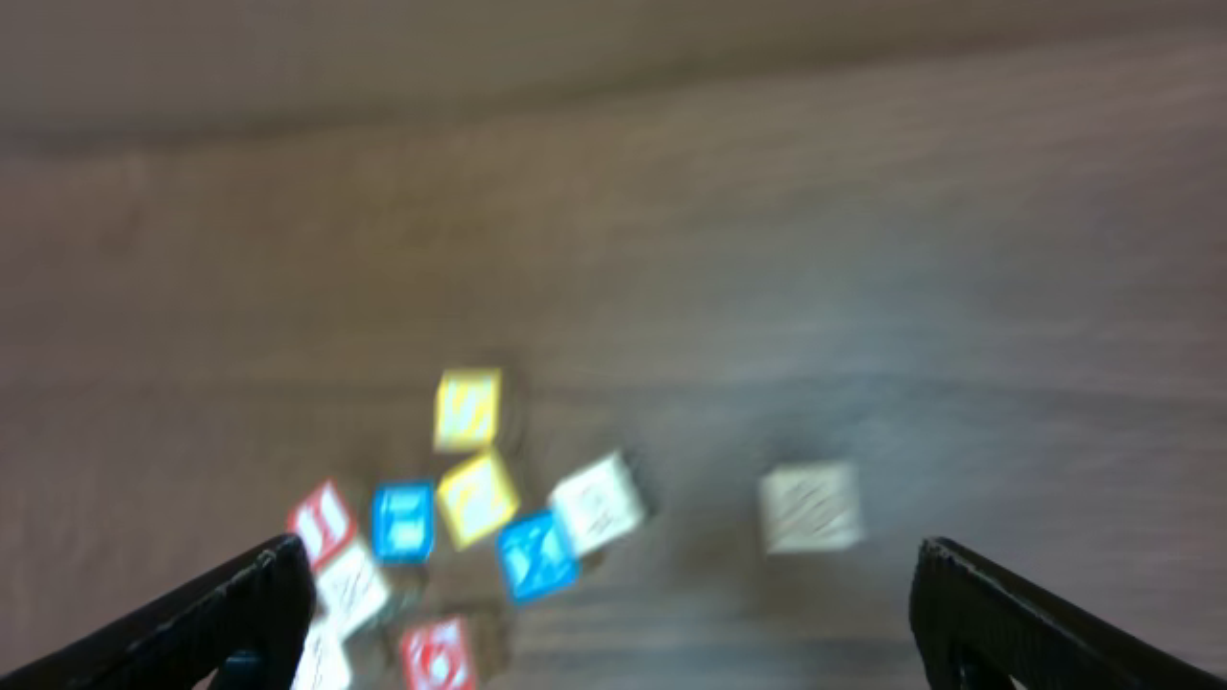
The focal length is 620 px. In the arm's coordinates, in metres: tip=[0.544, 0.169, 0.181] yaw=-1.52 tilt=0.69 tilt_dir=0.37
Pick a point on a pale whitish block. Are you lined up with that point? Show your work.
Pale whitish block: pixel (808, 491)
Going straight down, the gripper lands at: (715, 516)
Offset right in the image ≈ 0.039 m
Offset up in the image ≈ 0.011 m
Image right, in the arm's axes = (cos(yaw), sin(yaw)) = (cos(-1.52), sin(-1.52)) = (0.051, -0.999)
Image up, in the arm's axes = (-sin(yaw), cos(yaw)) = (0.999, 0.051)
Move = offset right × image right + offset up × image up = 0.039 × (0.051, -0.999) + 0.011 × (0.999, 0.051) = (0.013, -0.038) m
Target = tip + move = (0.544, 0.169) + (0.013, -0.038) = (0.557, 0.131) m
Distance to move = √(0.013² + (-0.038)²) = 0.040 m
Lined up (within 0.02 m)? 0.040 ≥ 0.02, so no
